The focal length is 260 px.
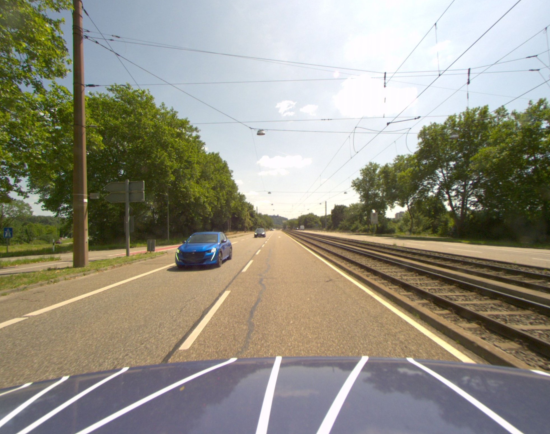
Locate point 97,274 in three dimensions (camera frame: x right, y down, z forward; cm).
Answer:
(-686, 225, 990)

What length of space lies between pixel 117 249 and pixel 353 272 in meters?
22.5

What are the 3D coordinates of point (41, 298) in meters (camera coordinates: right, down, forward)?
(-6.16, 2.16, 6.74)

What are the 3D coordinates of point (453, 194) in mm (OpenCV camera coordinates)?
(25581, -3239, 36342)

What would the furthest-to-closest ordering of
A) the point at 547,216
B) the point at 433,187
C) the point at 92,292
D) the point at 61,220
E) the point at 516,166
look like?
the point at 433,187 > the point at 61,220 > the point at 516,166 > the point at 547,216 > the point at 92,292

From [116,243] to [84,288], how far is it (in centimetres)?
2509

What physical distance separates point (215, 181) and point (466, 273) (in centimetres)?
3632

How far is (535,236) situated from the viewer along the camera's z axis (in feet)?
91.4

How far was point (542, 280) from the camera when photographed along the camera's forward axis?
7.26 m

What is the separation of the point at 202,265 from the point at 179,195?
24866 mm

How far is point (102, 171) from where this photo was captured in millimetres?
27205

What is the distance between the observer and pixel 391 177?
51.5m

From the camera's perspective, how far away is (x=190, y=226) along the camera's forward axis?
1875 inches

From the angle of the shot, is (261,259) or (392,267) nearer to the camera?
(392,267)

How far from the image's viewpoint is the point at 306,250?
17.4 m

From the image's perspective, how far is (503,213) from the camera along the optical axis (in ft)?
96.3

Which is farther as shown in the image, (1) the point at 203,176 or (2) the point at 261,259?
(1) the point at 203,176

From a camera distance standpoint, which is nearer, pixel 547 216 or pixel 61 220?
pixel 547 216

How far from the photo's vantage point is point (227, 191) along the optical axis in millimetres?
53039

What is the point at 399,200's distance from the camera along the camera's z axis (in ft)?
156

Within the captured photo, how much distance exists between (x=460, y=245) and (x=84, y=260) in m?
28.1

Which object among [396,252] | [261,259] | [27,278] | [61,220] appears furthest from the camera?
[61,220]

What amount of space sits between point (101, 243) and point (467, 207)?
165 ft
